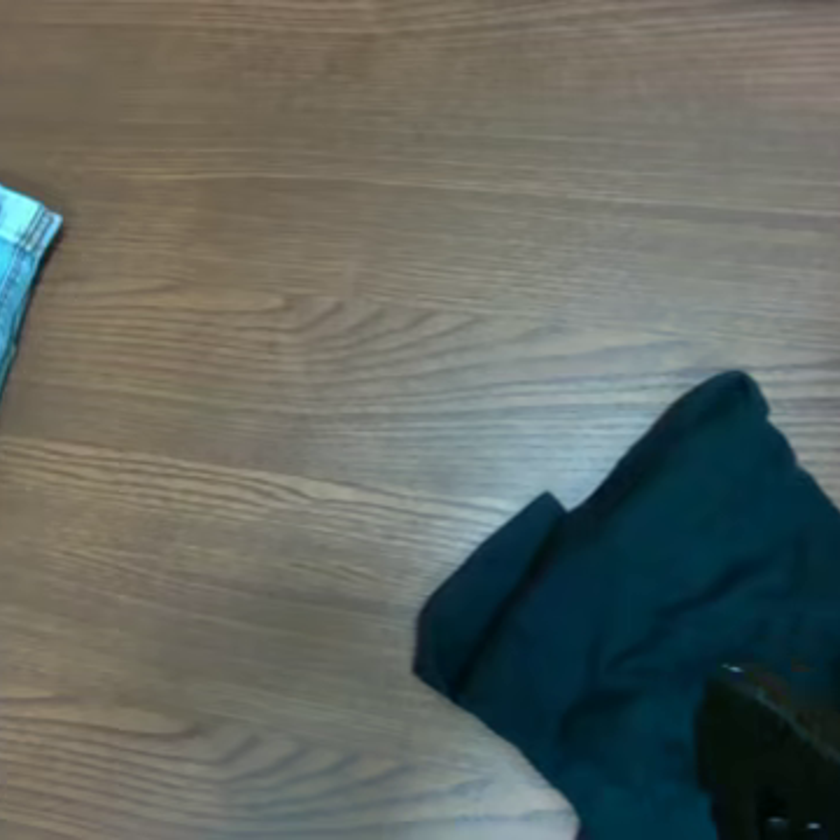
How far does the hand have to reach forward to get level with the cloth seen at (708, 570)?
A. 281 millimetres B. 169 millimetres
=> A. 281 millimetres
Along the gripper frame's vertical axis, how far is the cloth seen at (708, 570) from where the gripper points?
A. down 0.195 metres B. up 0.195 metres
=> A. down 0.195 metres
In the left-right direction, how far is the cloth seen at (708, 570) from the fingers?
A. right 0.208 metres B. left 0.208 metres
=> A. right 0.208 metres
